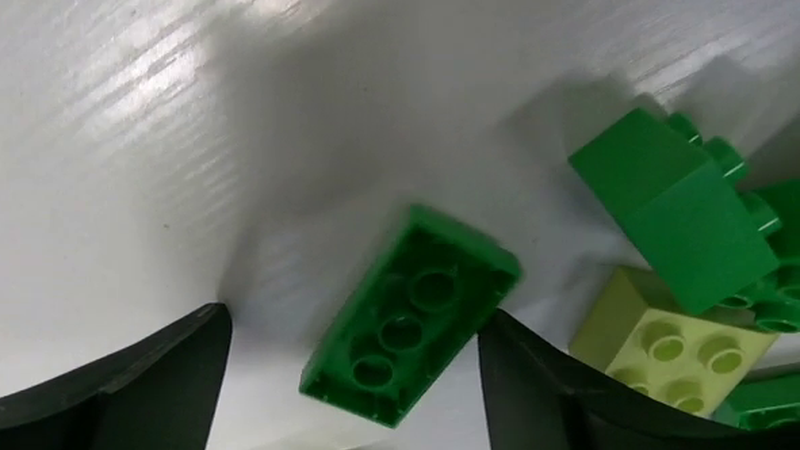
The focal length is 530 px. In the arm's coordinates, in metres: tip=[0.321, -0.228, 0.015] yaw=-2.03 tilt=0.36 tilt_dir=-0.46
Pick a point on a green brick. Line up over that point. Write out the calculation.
Green brick: at (768, 403)
Where the gripper would land: (345, 319)
Error right in the picture ≈ 0.123 m
Error up in the picture ≈ -0.023 m
Picture right, in the arm's axes = (cos(yaw), sin(yaw)) = (cos(-2.03), sin(-2.03)) = (-0.443, -0.896)
Picture up, in the arm's axes = (-sin(yaw), cos(yaw)) = (0.896, -0.443)
Move = error right × picture right + error up × picture up = 0.123 × (-0.443, -0.896) + (-0.023) × (0.896, -0.443) = (-0.075, -0.100) m
Target = tip + move = (0.321, -0.228) + (-0.075, -0.100) = (0.246, -0.328) m
Distance to move = √((-0.075)² + (-0.100)²) = 0.125 m
Lined up before the move (within 0.02 m)? 0.125 ≥ 0.02, so no
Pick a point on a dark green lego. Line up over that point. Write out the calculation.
Dark green lego: at (435, 288)
Where the gripper would land: (345, 319)
Error right in the picture ≈ 0.022 m
Error up in the picture ≈ 0.016 m
Picture right, in the arm's axes = (cos(yaw), sin(yaw)) = (cos(-2.03), sin(-2.03)) = (-0.443, -0.896)
Picture up, in the arm's axes = (-sin(yaw), cos(yaw)) = (0.896, -0.443)
Move = error right × picture right + error up × picture up = 0.022 × (-0.443, -0.896) + 0.016 × (0.896, -0.443) = (0.005, -0.027) m
Target = tip + move = (0.321, -0.228) + (0.005, -0.027) = (0.326, -0.255) m
Distance to move = √(0.005² + (-0.027)²) = 0.027 m
Lined up before the move (within 0.02 m)? 0.027 ≥ 0.02, so no
